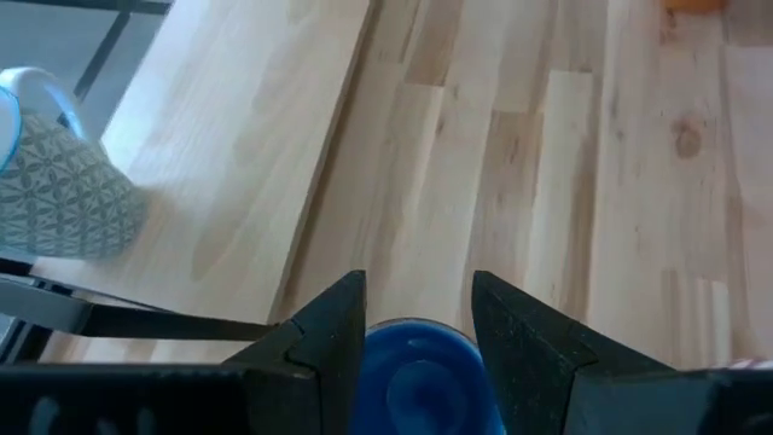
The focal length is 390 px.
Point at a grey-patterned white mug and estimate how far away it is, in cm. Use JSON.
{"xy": [74, 206], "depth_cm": 23.1}
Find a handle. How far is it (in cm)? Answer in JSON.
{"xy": [41, 76], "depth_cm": 24.3}
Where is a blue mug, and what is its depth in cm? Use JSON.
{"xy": [425, 396], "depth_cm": 25.3}
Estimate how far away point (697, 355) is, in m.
0.252
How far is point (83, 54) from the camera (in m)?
1.610
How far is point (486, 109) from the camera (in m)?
0.338
